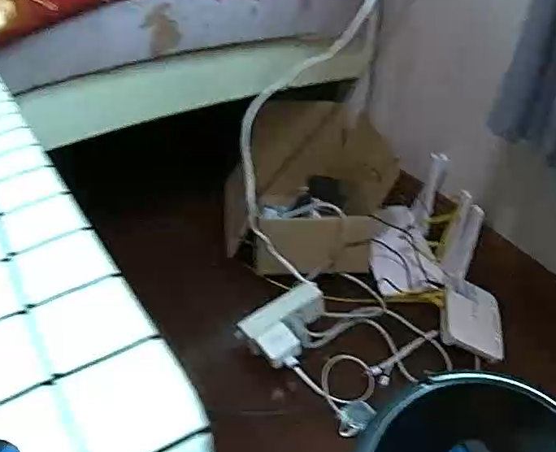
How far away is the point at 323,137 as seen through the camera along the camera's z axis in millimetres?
1011

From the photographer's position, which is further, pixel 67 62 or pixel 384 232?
pixel 384 232

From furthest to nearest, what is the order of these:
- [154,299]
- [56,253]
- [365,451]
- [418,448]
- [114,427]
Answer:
[154,299] → [418,448] → [365,451] → [56,253] → [114,427]

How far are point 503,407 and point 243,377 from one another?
1.260 feet

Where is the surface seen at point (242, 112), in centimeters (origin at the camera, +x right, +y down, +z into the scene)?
(-7.2, -24.4, 104.7)

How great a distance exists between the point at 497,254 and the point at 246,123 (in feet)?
1.780

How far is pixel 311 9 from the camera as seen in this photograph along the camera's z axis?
0.823 metres

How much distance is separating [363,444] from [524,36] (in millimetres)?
528

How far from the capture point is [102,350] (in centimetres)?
15.6

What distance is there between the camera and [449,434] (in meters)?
0.436

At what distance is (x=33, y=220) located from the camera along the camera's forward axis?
0.717ft

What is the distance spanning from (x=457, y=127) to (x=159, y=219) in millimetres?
612

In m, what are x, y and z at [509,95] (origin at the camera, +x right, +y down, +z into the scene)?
(0.309, -0.182, 0.601)

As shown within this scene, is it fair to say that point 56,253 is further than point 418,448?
No

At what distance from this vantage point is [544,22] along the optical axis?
52.9cm

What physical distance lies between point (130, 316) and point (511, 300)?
0.851 metres

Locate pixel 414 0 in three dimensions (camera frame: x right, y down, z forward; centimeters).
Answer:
(26.8, -44.1, 86.9)

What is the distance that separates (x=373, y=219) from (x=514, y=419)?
47.0 centimetres

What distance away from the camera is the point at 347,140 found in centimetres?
101.0

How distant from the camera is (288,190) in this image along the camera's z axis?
3.365ft

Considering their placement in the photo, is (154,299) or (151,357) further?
(154,299)

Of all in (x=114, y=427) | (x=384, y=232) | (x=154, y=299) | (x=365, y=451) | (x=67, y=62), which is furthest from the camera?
(x=384, y=232)

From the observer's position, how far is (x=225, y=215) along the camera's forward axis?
96.4 centimetres
